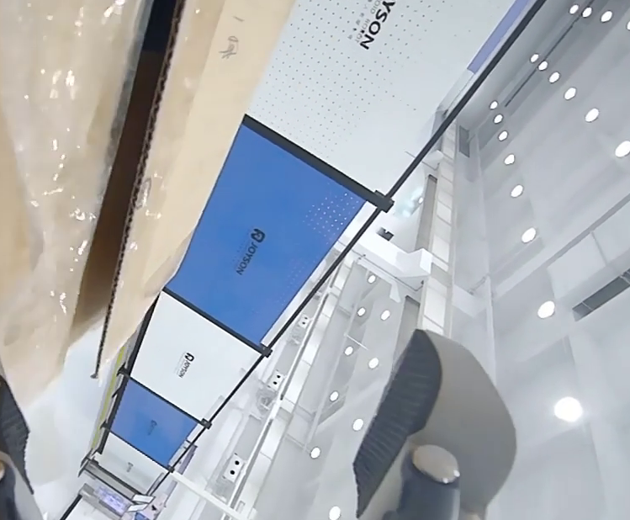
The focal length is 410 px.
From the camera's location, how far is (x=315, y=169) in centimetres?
246.4

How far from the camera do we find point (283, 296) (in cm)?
298.5

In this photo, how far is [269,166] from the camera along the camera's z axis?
2.52 metres

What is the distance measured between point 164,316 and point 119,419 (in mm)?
2021

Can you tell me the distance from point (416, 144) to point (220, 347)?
7.219 feet

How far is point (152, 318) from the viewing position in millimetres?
3446

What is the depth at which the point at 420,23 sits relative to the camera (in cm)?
202.7

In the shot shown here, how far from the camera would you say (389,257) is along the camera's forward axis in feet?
22.71

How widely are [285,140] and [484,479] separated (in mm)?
2452

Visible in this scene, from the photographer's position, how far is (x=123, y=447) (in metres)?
4.55

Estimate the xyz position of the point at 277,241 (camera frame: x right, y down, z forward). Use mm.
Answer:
(-255, -78, 2766)

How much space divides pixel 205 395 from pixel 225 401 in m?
0.21

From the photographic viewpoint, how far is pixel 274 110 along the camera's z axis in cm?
235.4

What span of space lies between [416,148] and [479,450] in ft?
7.65

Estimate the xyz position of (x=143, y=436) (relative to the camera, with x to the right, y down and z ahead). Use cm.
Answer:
(-205.3, 218.4, 439.3)

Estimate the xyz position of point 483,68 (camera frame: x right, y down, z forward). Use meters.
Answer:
(0.727, -0.821, 2.075)

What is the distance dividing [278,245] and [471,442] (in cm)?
271.4

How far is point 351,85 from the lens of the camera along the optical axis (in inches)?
87.05
